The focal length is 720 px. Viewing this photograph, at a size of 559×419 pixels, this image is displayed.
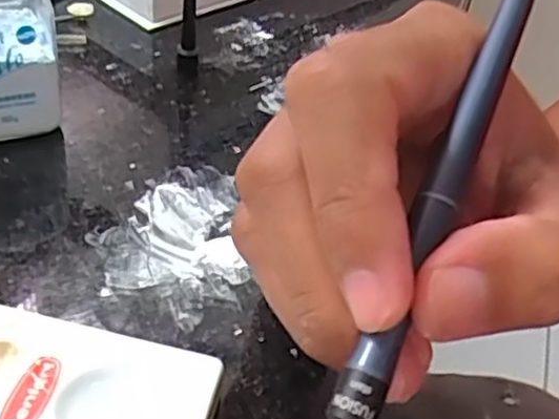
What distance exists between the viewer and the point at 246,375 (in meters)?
0.184

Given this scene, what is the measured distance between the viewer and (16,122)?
0.791 ft

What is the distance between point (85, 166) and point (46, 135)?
0.022m

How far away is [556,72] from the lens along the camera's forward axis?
106.1 cm

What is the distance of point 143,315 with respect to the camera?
196 millimetres

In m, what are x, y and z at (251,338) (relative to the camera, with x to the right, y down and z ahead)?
(-0.008, 0.035, 0.194)

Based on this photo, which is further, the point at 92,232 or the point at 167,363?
the point at 92,232

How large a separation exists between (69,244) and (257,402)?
0.076 meters

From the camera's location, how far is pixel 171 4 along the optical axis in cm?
32.2

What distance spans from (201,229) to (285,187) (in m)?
0.090

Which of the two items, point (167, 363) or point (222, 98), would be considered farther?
point (222, 98)

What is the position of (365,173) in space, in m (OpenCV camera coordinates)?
(0.015, -0.006, 0.126)

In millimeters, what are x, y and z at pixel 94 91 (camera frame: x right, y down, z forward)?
(-73, -46, 279)

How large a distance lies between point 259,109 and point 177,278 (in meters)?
0.100

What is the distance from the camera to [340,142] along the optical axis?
0.414 feet

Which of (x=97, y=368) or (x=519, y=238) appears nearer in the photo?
(x=519, y=238)

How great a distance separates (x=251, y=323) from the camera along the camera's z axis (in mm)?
198

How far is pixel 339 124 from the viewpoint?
12.7cm

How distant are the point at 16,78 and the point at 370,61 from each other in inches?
5.68

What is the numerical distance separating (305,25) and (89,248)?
0.177 m

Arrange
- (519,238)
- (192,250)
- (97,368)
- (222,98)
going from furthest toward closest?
(222,98) → (192,250) → (97,368) → (519,238)

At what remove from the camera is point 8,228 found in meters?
0.214

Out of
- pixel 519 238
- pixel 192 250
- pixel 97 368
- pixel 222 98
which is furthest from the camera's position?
pixel 222 98
